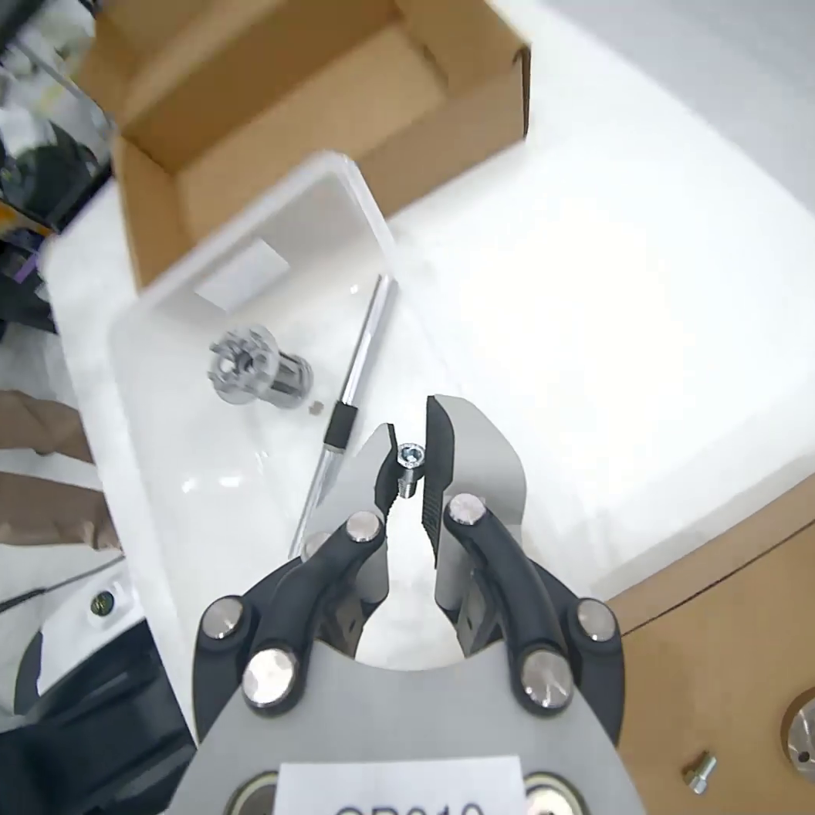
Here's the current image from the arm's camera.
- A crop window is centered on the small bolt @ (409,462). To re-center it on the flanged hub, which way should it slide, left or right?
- Left
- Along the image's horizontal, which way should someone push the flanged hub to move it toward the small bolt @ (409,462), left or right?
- Right
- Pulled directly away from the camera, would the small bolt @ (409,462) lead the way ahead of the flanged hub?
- No
